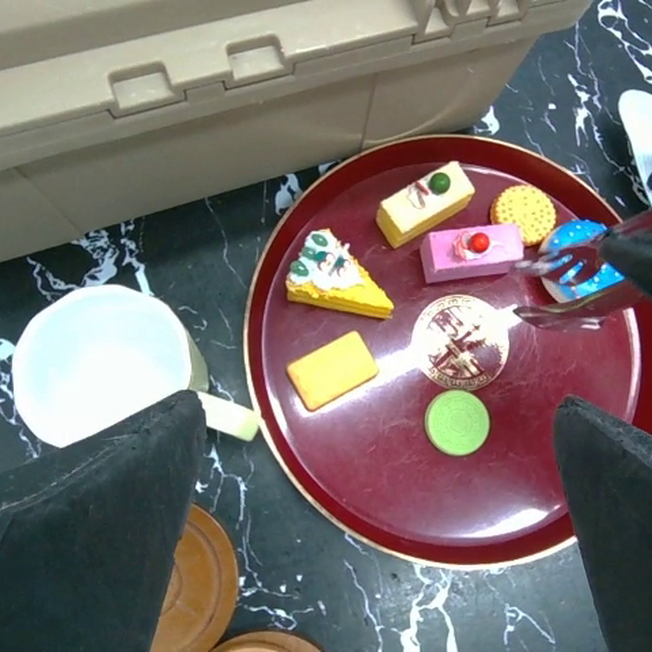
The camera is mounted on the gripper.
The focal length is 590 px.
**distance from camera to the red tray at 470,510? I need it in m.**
0.401

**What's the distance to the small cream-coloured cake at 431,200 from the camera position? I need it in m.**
0.404

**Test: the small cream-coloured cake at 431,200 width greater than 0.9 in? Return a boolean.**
True

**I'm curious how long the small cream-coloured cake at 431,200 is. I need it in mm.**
70

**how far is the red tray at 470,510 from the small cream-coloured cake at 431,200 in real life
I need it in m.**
0.214

